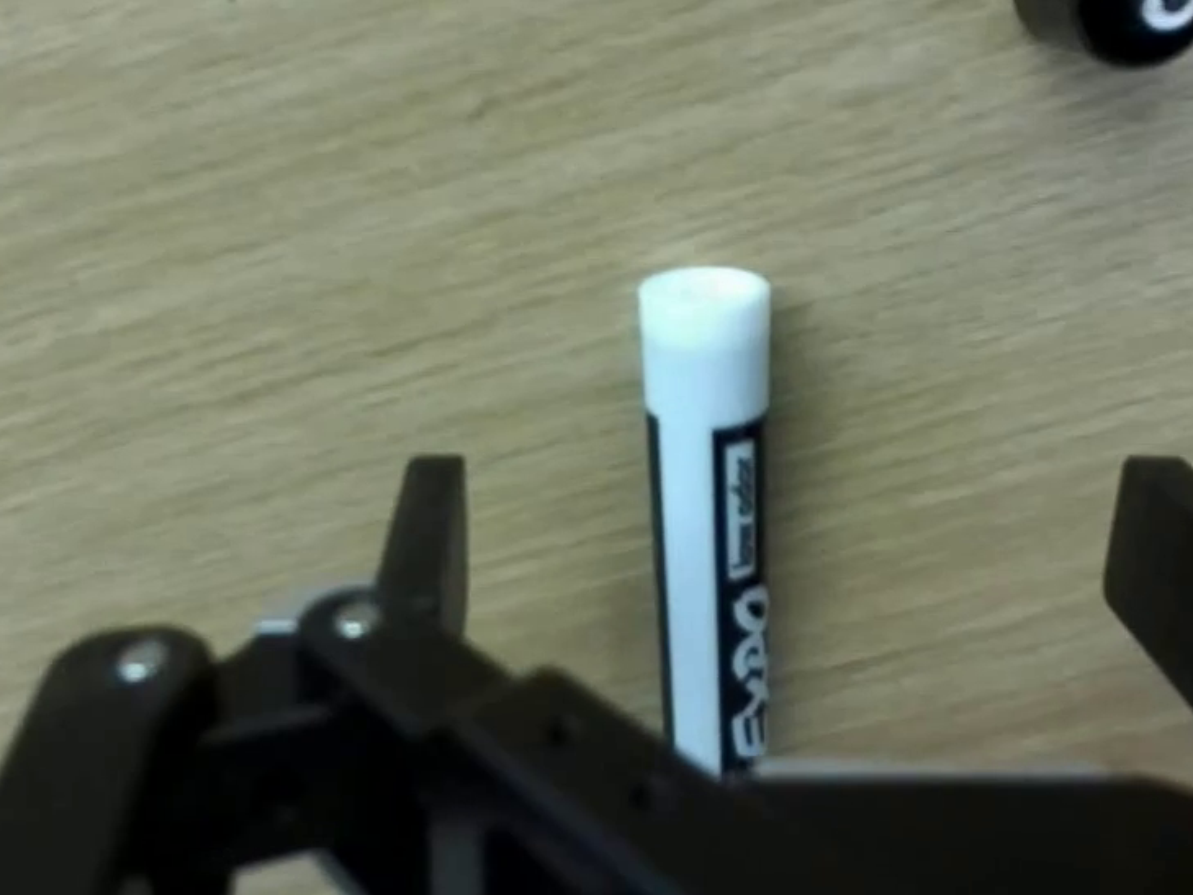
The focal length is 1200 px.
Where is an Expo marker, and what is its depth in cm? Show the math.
Position in the image: (706, 512)
Edges: (655, 521), (761, 521)
Apparent span = 761 - 655 = 106 px
Real span ~ 1.5 cm
Depth = focal length * real span / apparent span = 1200 * 1.5 / 106 = 17.0 cm
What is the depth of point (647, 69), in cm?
16.9
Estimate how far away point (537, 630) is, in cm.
19.9
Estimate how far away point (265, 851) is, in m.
0.116
